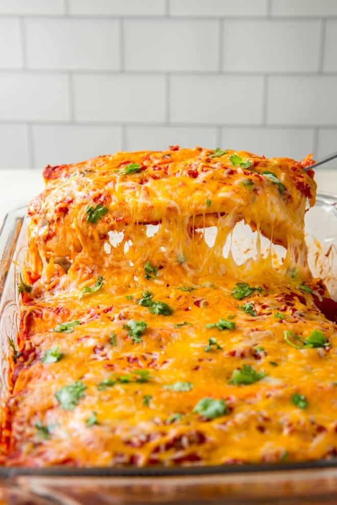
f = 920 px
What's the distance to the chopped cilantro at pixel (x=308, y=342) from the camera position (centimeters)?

59.8 cm

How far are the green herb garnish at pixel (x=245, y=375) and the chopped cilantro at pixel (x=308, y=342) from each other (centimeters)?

6.2 cm

